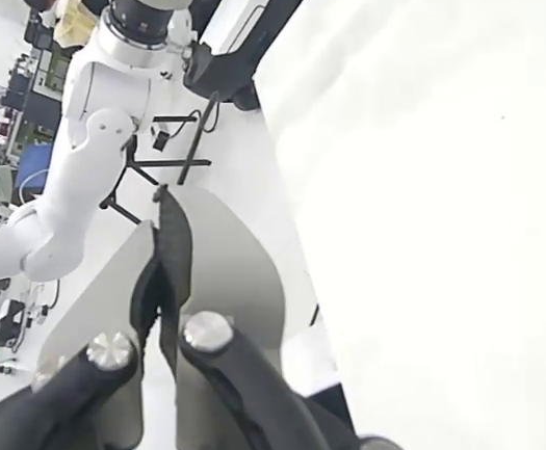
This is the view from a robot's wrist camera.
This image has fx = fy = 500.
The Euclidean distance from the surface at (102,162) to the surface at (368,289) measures 12.8 inches.
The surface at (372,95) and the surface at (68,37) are 109.6 inches apart.
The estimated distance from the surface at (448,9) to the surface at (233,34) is 56.7 inches.
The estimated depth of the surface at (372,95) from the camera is 18.0 inches.
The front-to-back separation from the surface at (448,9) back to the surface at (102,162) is 4.2 inches.
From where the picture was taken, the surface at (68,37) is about 105.2 inches away.
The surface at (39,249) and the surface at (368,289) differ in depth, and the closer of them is the surface at (368,289).
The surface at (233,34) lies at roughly 68.0 inches from the camera.
